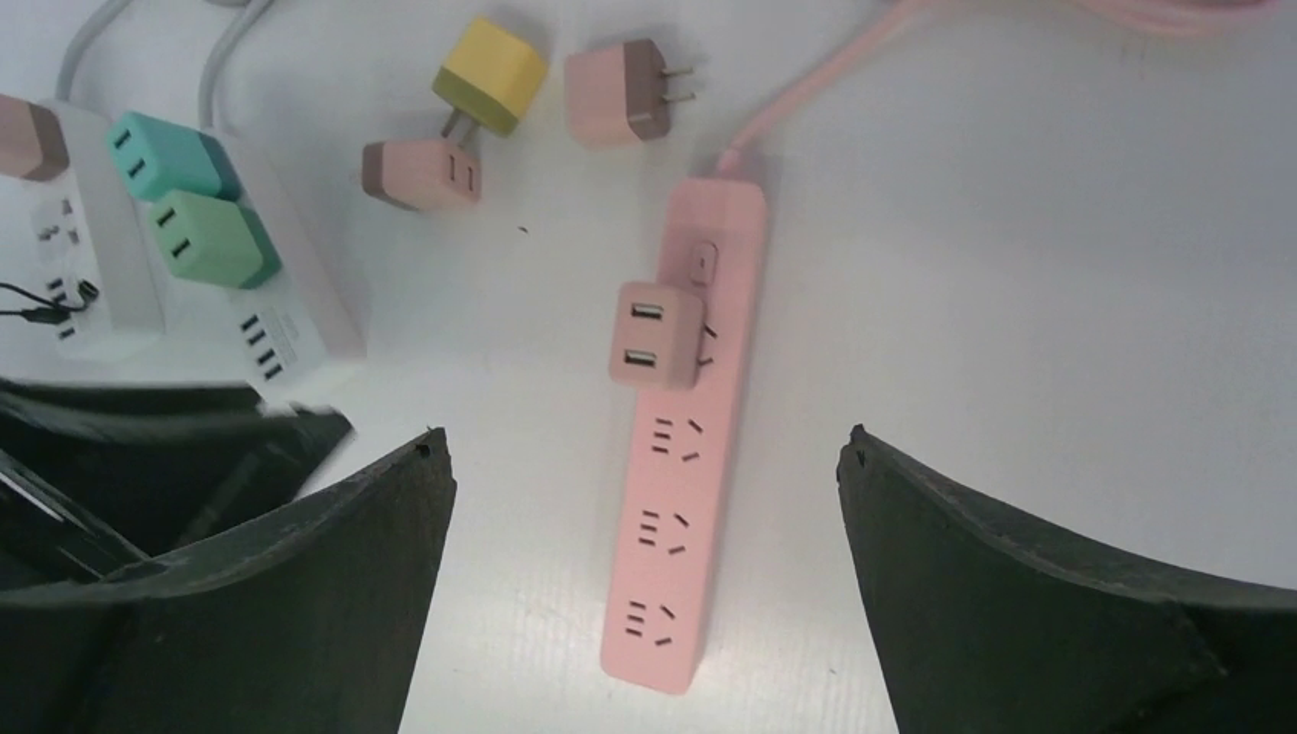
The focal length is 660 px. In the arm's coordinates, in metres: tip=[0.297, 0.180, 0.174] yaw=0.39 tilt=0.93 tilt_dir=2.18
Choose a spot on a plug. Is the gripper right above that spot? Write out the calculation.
Plug: pixel (659, 309)
Going straight down, the gripper lands at: (743, 407)
Gap right in the picture: about -0.024 m
Gap up in the picture: about 0.039 m
Picture right, in the arm's axes = (cos(yaw), sin(yaw)) = (cos(0.39), sin(0.39)) = (0.925, 0.380)
Picture up, in the arm's axes = (-sin(yaw), cos(yaw)) = (-0.380, 0.925)
Move = gap right * picture right + gap up * picture up = -0.024 * (0.925, 0.380) + 0.039 * (-0.380, 0.925) = (-0.037, 0.027) m
New position = tip + move = (0.297, 0.180) + (-0.037, 0.027) = (0.260, 0.207) m
Length of the move = sqrt((-0.037)^2 + 0.027^2) = 0.046 m
Lined up (within 0.02 m)? 0.046 >= 0.02, so no
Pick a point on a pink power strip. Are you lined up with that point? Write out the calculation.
Pink power strip: pixel (713, 240)
Going straight down, the gripper lands at: (743, 407)
Gap right in the picture: about -0.012 m
Gap up in the picture: about 0.074 m
Picture right, in the arm's axes = (cos(yaw), sin(yaw)) = (cos(0.39), sin(0.39)) = (0.925, 0.380)
Picture up, in the arm's axes = (-sin(yaw), cos(yaw)) = (-0.380, 0.925)
Move = gap right * picture right + gap up * picture up = -0.012 * (0.925, 0.380) + 0.074 * (-0.380, 0.925) = (-0.039, 0.064) m
New position = tip + move = (0.297, 0.180) + (-0.039, 0.064) = (0.258, 0.244) m
Length of the move = sqrt((-0.039)^2 + 0.064^2) = 0.075 m
Lined up (within 0.02 m)? 0.075 >= 0.02, so no
